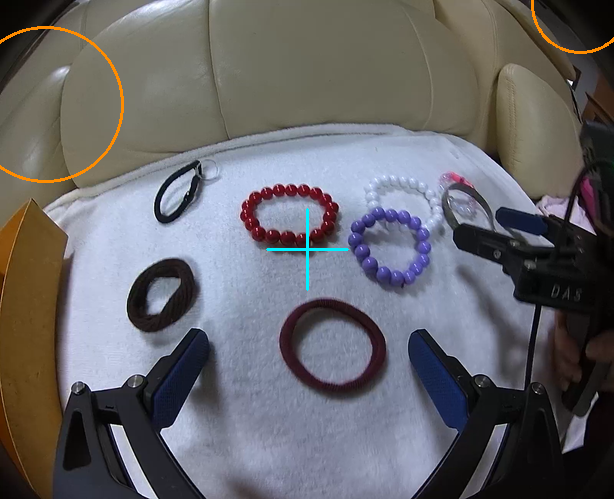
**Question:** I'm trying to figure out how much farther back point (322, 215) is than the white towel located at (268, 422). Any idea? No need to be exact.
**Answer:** Point (322, 215) sits 7 centimeters further back.

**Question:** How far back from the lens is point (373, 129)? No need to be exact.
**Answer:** Looks like 24 centimeters.

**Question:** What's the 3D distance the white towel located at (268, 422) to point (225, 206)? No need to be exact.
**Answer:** About 14 centimeters, straight-line.

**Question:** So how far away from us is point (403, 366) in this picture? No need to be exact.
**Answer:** Maybe 11 centimeters.

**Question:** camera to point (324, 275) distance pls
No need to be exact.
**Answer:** Close to 14 centimeters.

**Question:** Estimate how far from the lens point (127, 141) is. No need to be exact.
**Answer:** I'd say 17 centimeters.

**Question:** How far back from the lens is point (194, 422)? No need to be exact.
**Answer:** It's about 9 centimeters away.

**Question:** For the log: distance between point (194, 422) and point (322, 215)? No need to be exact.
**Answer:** Somewhere around 15 centimeters.

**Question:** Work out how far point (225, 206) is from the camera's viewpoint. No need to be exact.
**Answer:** The camera is 16 centimeters from point (225, 206).

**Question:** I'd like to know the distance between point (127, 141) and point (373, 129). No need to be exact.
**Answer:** Close to 28 centimeters.

